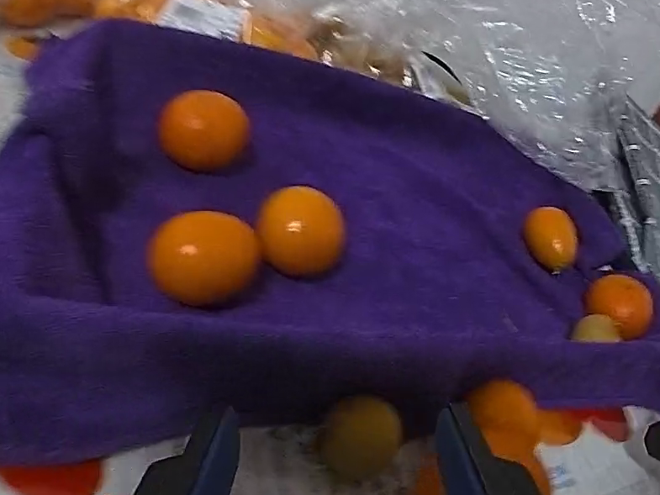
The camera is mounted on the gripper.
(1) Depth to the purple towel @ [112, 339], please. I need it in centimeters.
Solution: 11.7 cm
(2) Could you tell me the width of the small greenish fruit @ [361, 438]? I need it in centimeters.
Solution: 2.4 cm
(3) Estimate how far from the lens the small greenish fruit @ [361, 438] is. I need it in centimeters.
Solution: 14.8 cm
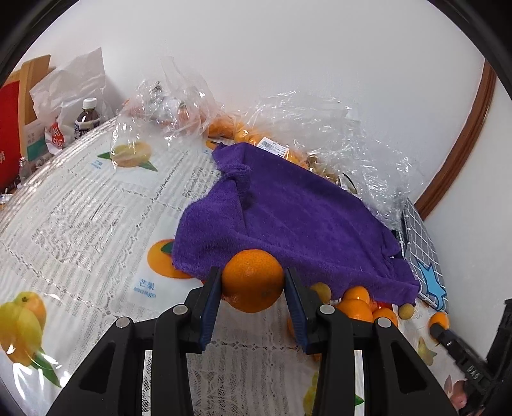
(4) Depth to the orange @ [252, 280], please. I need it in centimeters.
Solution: 10.6 cm
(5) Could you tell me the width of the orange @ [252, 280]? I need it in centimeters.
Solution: 3.8 cm
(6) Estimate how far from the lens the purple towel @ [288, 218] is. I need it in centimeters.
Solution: 25.7 cm
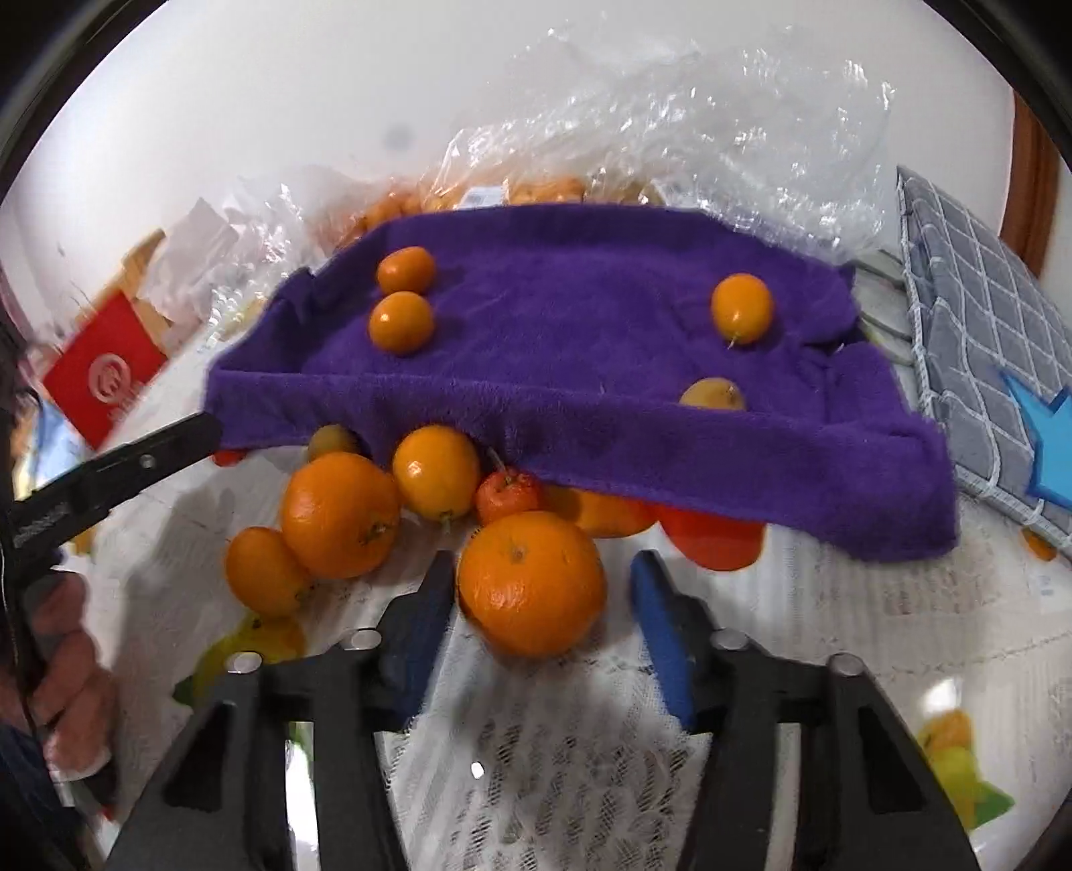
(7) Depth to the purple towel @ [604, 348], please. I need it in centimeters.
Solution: 18.9 cm
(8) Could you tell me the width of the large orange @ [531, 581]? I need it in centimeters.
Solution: 4.2 cm
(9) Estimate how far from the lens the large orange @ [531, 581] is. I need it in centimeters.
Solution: 9.7 cm
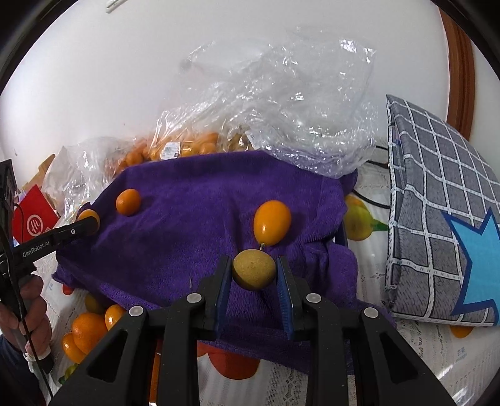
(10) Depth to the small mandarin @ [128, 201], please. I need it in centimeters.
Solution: 22.4 cm
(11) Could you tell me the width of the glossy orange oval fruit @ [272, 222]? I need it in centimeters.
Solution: 3.2 cm
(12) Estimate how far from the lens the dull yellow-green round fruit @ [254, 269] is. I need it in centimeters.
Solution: 10.6 cm
